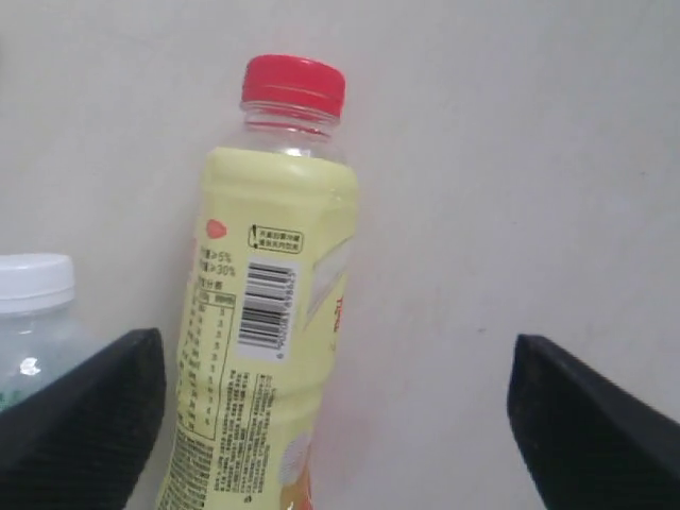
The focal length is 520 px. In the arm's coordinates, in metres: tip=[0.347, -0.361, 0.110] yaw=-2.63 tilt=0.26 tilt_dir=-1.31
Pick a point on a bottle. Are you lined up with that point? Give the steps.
Bottle: at (274, 228)
Spot straight below the gripper: (328, 294)
Offset right in the image ≈ -0.020 m
Offset up in the image ≈ 0.026 m
Image right, in the arm's axes = (cos(yaw), sin(yaw)) = (cos(-2.63), sin(-2.63)) = (-0.872, -0.490)
Image up, in the arm's axes = (-sin(yaw), cos(yaw)) = (0.490, -0.872)
Move = offset right · image right + offset up · image up = -0.020 · (-0.872, -0.490) + 0.026 · (0.490, -0.872) = (0.030, -0.013) m
Goal = tip + move = (0.347, -0.361) + (0.030, -0.013) = (0.377, -0.374) m
Length of the move = √(0.030² + (-0.013)²) = 0.033 m
Lined up (within 0.02 m)? 0.033 ≥ 0.02, so no
